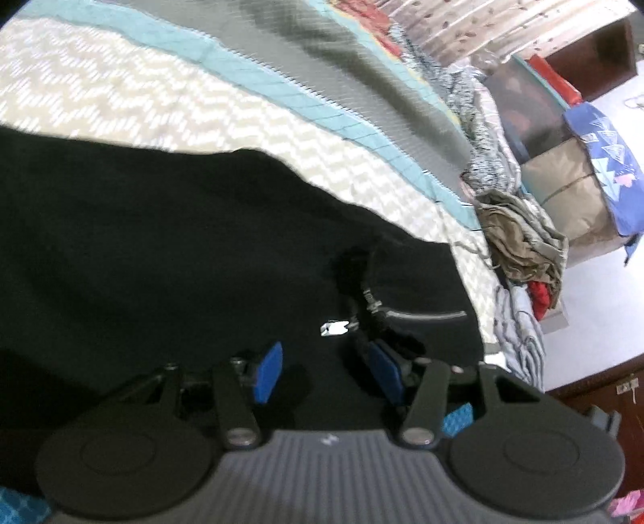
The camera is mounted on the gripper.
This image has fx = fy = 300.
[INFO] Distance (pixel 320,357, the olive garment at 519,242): 23.3 in.
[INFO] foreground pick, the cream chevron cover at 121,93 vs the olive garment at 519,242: The cream chevron cover.
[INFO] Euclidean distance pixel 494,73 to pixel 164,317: 62.9 in.
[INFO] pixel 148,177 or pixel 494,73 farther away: Pixel 494,73.
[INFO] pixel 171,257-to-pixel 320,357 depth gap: 1.6 in.
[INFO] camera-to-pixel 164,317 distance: 6.0 in.
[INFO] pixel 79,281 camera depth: 4.7 in.
